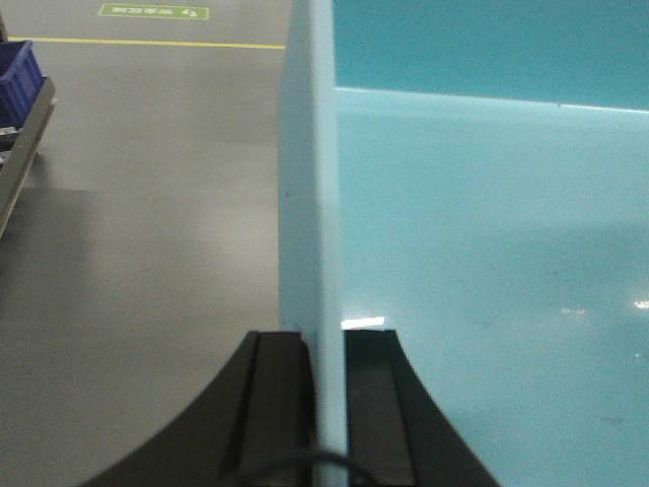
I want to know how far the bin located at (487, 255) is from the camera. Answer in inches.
roughly 8.5 inches
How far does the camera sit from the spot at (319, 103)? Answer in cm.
roughly 11.4 centimeters
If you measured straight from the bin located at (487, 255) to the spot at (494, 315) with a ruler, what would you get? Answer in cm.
roughly 2.6 centimeters
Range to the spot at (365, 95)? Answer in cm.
roughly 23.9 centimeters
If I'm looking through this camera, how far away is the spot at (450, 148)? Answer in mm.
roughly 227 millimeters
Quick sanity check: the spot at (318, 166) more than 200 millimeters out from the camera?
no
